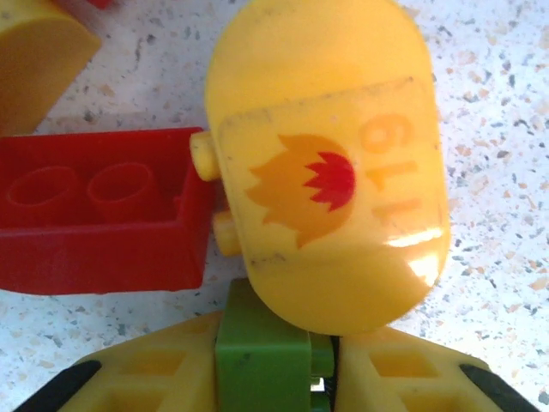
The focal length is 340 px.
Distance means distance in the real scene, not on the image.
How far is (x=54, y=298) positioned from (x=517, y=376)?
0.144 meters

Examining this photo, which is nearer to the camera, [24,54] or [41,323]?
[24,54]

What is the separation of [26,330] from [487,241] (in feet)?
0.452

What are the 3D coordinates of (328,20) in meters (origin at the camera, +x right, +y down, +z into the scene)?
(0.008, -0.029, 0.052)

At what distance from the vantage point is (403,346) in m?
0.068

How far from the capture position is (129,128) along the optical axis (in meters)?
0.086

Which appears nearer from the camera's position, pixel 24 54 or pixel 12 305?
pixel 24 54

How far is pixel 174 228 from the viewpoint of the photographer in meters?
0.056

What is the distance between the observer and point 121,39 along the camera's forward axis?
81mm

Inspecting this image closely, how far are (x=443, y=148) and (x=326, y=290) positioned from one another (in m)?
0.054

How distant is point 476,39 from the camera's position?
82mm

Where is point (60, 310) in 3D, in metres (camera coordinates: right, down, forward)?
(-0.063, 0.031, 0.097)

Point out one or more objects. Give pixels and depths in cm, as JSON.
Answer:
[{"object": "green brick", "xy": [258, 355], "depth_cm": 6.5}, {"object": "red brick", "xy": [104, 215], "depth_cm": 6.0}]

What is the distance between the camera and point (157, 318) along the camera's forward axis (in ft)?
0.322

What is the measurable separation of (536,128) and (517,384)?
80 mm

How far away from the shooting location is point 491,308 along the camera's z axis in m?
0.099

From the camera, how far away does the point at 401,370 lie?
66 millimetres
